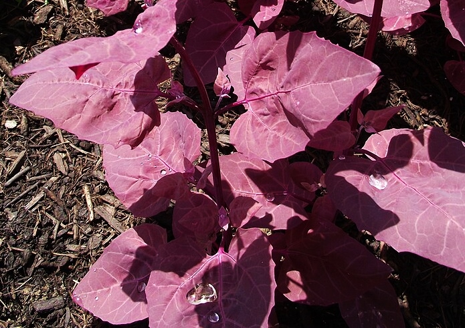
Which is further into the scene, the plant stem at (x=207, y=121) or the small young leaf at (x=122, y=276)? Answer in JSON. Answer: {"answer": "small young leaf"}
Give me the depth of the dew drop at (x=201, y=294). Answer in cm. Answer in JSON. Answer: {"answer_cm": 36.5}
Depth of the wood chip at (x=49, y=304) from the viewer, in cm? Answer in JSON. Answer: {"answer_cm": 45.3}
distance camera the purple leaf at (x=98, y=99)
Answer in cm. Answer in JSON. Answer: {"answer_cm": 33.3}
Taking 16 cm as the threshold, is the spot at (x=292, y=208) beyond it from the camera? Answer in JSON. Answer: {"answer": true}
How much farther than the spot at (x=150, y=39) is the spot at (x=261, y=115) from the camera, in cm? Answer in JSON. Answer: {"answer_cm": 6.8}
